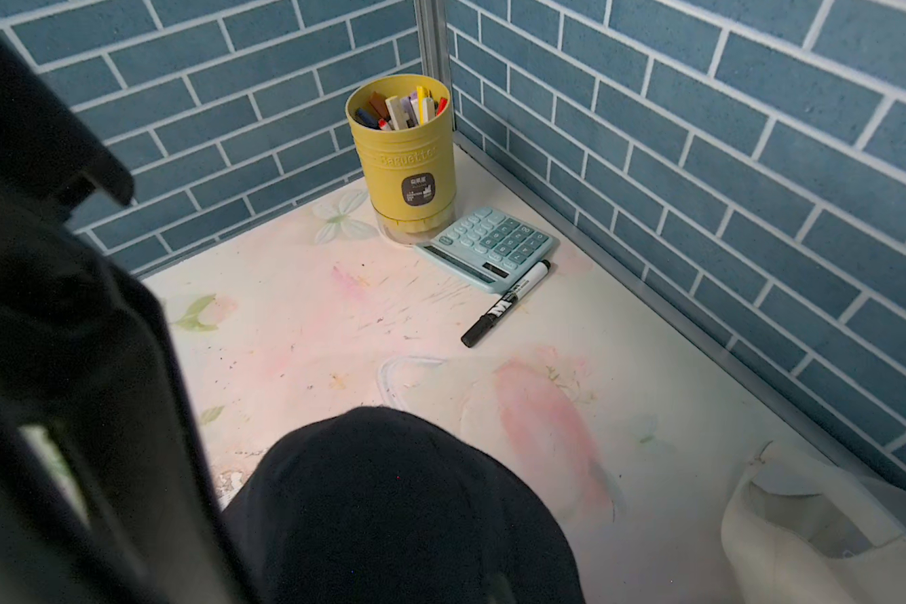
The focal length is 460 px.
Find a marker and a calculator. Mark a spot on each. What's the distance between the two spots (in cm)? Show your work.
Marker: pixel (539, 269), depth: about 55.5 cm
Calculator: pixel (485, 248), depth: about 56.8 cm
Gap in the image plane: about 7.0 cm
Depth gap = 56.8 - 55.5 = 1.3 cm
Straight-line distance = sqrt(gap in the image plane^2 + depth gap^2) = sqrt(7.0^2 + 1.3^2) = 7.1 cm
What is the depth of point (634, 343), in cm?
50.4
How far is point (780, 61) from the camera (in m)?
0.338
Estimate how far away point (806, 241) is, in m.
0.383
